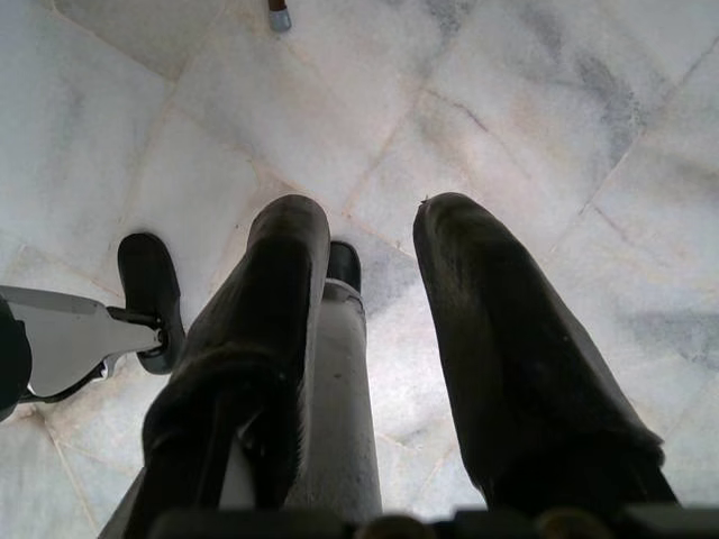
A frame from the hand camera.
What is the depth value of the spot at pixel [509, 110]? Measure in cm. 60.3
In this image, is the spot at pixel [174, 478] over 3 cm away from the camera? yes
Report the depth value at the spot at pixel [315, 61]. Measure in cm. 58.8
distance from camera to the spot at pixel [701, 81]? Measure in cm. 60.9
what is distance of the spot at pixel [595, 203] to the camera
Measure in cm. 62.6
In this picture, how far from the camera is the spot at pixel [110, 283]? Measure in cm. 61.7
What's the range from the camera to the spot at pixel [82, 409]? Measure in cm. 63.9
